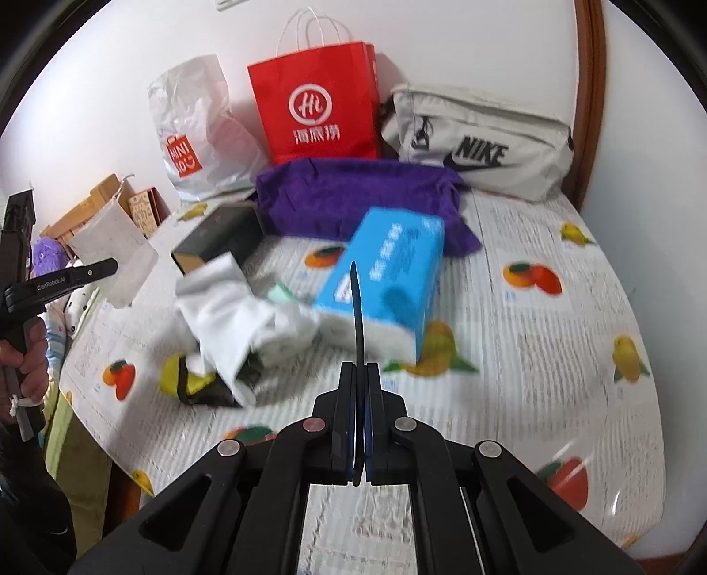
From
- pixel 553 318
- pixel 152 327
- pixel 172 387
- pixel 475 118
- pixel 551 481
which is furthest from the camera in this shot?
pixel 475 118

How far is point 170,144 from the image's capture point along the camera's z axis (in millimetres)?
395

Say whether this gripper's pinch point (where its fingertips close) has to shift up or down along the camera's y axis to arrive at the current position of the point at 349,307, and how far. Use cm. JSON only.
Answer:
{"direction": "up", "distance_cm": 3.2}

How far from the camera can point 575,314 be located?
24.3 cm

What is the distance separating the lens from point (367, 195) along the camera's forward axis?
0.430m

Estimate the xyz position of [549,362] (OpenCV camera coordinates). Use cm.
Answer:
(18.4, 6.0, 21.2)

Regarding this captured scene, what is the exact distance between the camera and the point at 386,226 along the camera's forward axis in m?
0.273

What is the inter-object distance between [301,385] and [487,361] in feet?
0.558

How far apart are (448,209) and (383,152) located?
268mm

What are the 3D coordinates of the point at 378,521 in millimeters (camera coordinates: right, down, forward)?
(14, 158, 148)

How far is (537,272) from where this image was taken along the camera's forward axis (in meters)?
0.290

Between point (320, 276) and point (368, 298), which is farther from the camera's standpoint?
point (320, 276)

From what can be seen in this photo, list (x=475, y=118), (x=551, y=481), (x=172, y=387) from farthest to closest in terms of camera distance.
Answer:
(x=475, y=118) > (x=172, y=387) > (x=551, y=481)

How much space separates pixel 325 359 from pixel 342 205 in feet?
0.872

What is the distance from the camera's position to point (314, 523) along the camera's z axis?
0.492 ft

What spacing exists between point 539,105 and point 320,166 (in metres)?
0.531

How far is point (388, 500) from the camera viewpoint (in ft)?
0.522

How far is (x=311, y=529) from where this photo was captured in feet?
0.479

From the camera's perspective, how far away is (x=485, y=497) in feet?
0.164

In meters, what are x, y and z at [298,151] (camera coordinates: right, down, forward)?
(-0.125, -0.310, 0.492)

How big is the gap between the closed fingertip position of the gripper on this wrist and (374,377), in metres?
0.025

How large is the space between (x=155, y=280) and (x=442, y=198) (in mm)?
476

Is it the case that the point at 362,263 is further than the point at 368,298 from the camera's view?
Yes

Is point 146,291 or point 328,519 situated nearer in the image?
point 328,519

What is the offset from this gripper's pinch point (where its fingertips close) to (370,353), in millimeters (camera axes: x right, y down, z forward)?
(9, 10, 111)

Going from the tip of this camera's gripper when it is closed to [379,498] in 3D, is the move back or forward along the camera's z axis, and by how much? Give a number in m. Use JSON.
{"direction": "forward", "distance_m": 0.031}

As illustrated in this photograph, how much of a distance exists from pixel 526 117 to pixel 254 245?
503 millimetres
